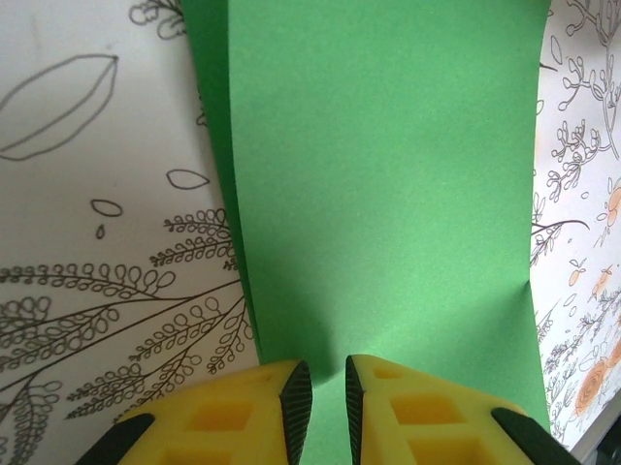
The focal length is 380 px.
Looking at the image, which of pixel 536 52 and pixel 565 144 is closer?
pixel 536 52

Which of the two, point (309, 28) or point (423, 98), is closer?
point (309, 28)

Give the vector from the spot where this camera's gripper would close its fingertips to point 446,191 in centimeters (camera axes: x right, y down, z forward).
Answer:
(3.4, -4.6, 0.8)

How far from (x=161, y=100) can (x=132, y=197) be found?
16 mm

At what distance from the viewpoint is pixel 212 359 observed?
77mm

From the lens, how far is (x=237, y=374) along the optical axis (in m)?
0.078

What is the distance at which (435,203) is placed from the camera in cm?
10.1

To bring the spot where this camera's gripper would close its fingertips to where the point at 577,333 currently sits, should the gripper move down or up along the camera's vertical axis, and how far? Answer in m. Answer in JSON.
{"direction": "down", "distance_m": 0.020}

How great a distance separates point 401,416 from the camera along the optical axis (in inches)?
2.74

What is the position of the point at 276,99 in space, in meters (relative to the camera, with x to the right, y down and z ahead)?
(-0.007, -0.024, 0.068)

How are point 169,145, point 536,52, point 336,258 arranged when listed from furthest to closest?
point 536,52 → point 336,258 → point 169,145

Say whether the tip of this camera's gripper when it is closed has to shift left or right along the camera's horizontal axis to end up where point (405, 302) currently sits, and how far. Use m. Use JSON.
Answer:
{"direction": "right", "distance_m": 0.023}

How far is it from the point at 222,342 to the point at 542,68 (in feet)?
0.395

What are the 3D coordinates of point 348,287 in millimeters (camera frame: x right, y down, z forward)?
(8, 13, 91)

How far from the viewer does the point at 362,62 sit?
0.076m

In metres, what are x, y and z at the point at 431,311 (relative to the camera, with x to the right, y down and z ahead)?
(0.035, 0.023, 0.112)

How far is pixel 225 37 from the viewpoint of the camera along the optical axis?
0.061 m

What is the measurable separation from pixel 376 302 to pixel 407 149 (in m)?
0.039

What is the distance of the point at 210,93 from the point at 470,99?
6.8cm

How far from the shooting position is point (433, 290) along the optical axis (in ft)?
0.362

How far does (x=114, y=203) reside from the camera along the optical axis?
59 millimetres

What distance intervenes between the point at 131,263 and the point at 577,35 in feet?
0.478

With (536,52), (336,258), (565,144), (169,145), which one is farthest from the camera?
(565,144)

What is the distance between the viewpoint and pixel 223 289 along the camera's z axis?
74mm

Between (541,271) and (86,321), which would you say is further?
(541,271)

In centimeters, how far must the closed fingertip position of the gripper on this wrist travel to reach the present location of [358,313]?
1.7
